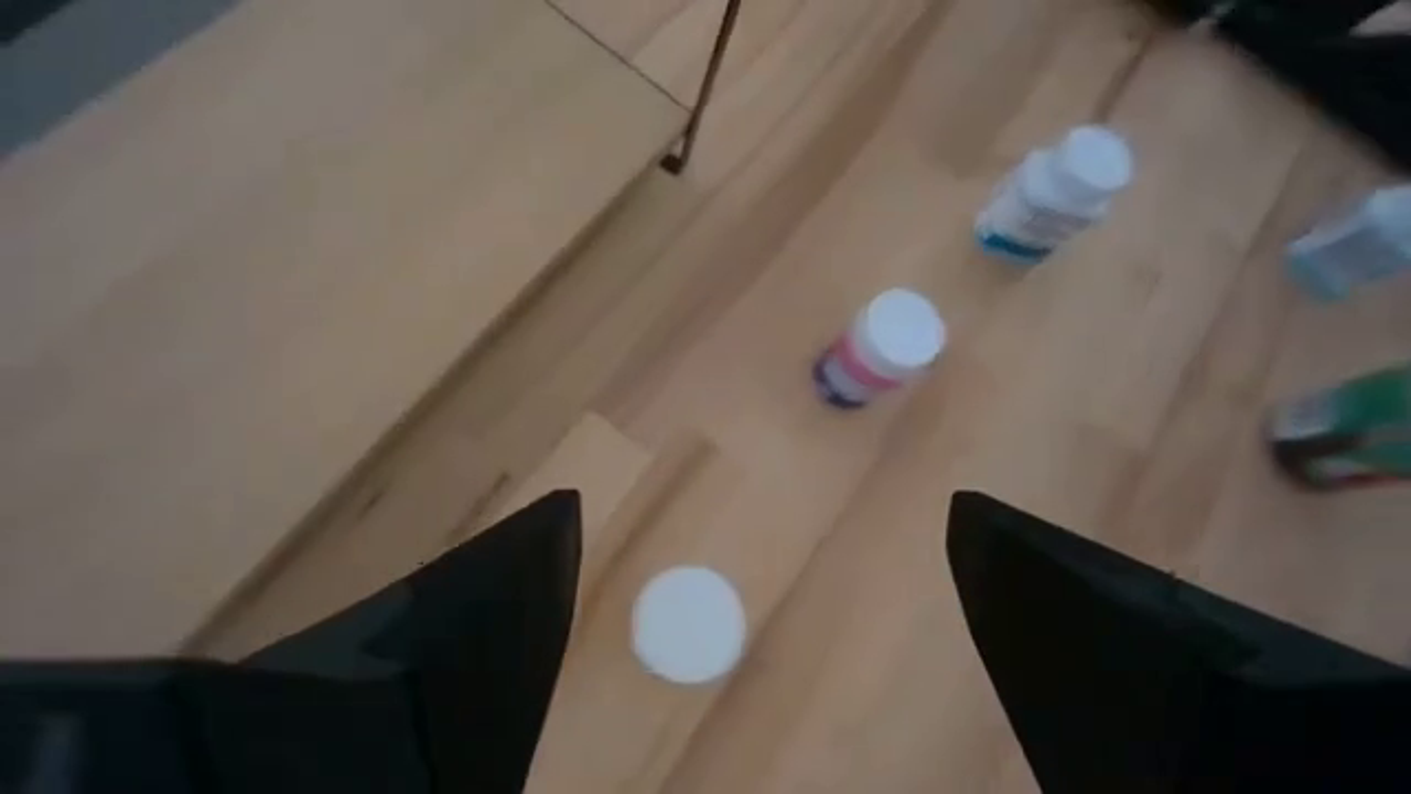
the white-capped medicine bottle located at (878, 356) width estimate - 3.6 cm.
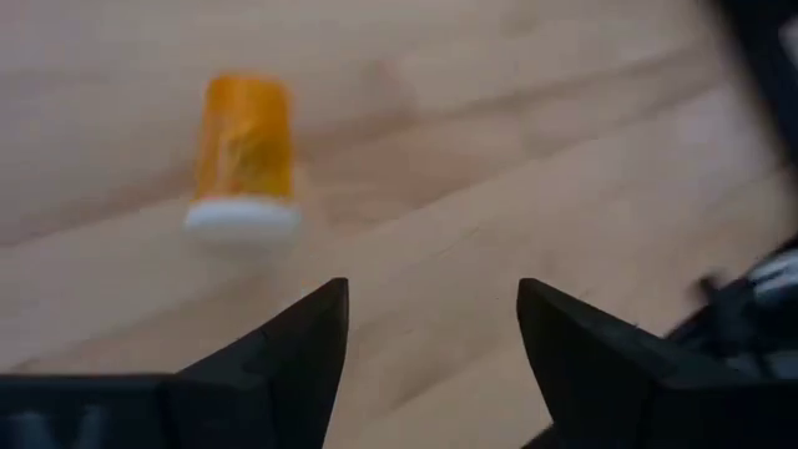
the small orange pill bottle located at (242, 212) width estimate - 3.9 cm.
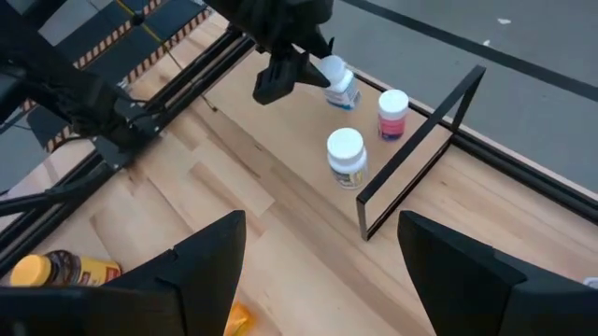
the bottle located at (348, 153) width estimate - 4.8 cm.
